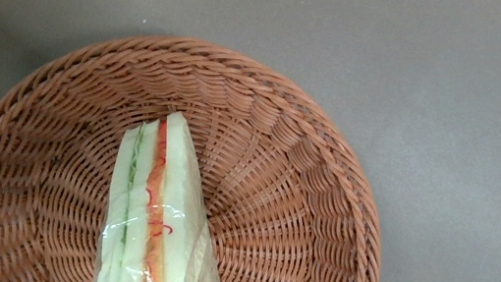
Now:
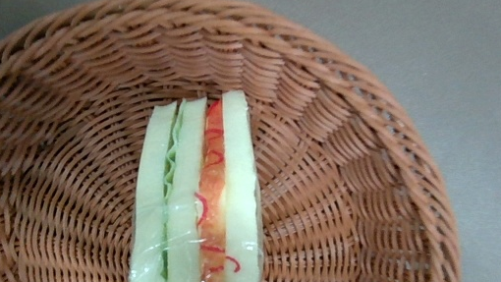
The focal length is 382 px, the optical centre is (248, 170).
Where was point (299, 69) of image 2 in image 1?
[235, 82]
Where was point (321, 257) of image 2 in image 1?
[280, 227]
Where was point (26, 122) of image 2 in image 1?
[39, 143]
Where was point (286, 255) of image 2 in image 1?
[250, 228]
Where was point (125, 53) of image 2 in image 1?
[107, 83]
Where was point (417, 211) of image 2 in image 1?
[338, 180]
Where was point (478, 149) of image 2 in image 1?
[400, 128]
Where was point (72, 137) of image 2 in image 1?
[76, 151]
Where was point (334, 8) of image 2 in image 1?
[269, 28]
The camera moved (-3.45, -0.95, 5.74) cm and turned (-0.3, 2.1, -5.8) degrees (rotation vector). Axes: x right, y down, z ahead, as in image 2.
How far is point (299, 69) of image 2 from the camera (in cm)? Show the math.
Same point in image 1: (235, 82)
Lens distortion: small
Corrected for the turn = (235, 82) rotated by (0.3, -2.1, 5.8) degrees = (230, 78)
Disparity in x = 230 - 299 = -69 px
Pixels from centre = 230 - 248 = -18 px
Depth = (focal length * move right - pixels from centre * move ahead) / disparity = (382 * (-3.45) - (-18) * 5.74) / (-69) = (-1317.9 - (-103.32)) / (-69) = -1214.58 / (-69) = 17.6 cm
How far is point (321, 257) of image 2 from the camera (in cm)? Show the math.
Same point in image 1: (280, 227)
Lens distortion: small
Corrected for the turn = (280, 227) rotated by (0.3, -2.1, 5.8) degrees = (260, 227)
Disparity in x = 260 - 321 = -61 px
Pixels from centre = 260 - 248 = 12 px
Depth = (focal length * move right - pixels from centre * move ahead) / disparity = (382 * (-3.45) - 12 * 5.74) / (-61) = (-1317.9 - 68.88) / (-61) = -1386.78 / (-61) = 22.7 cm
